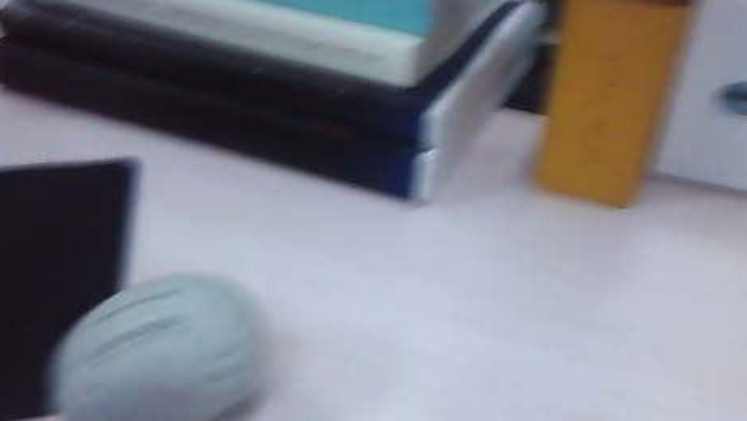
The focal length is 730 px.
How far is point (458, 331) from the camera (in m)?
0.328
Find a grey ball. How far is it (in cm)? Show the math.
Pixel: (159, 354)
Edges: (52, 363), (265, 350)
Size in pixels = sqrt((265 - 52)**2 + (363 - 350)**2) = 213 px
Physical size ~ 7.2 cm
Distance = focal length * physical size / size in pixels = 730 * 7.2 / 213 = 24.7 cm
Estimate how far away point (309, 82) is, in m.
0.401
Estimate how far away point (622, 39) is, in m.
0.353
